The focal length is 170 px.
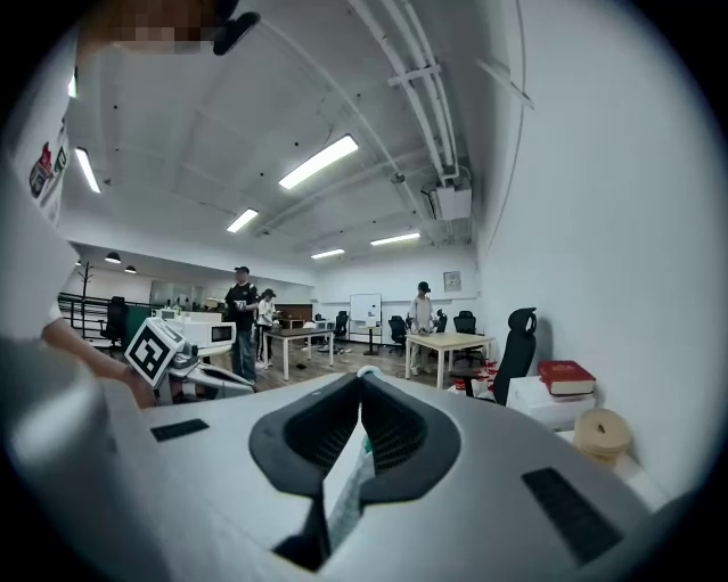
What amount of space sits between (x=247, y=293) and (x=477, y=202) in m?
4.14

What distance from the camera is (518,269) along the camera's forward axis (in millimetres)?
1213

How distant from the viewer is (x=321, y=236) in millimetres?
5142

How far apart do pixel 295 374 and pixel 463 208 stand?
4189 millimetres

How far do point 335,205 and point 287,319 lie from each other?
4.67m

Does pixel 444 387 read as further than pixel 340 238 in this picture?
No

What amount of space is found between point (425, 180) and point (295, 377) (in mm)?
4200

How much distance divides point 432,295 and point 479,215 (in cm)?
254.7

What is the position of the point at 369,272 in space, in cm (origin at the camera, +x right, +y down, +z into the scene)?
(19.7, -63.3, 592.6)

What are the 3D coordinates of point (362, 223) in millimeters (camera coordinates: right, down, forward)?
(-29, -1789, 4393)

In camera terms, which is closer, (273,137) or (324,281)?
(273,137)

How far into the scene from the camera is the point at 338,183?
2.90m

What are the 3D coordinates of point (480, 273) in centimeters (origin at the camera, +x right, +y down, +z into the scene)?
(276.6, -39.9, 364.8)

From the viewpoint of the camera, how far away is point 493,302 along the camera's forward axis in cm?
237.3

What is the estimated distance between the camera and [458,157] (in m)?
2.08

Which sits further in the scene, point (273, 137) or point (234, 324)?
point (273, 137)

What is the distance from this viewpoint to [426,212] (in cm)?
358.6

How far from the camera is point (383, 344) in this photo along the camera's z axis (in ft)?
17.80

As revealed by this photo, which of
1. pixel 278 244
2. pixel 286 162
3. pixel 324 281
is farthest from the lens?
pixel 324 281

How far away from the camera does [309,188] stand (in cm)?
319.5

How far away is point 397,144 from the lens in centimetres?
214.5

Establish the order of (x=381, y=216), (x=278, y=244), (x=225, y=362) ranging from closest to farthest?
(x=225, y=362), (x=381, y=216), (x=278, y=244)

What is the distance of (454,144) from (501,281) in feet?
5.56
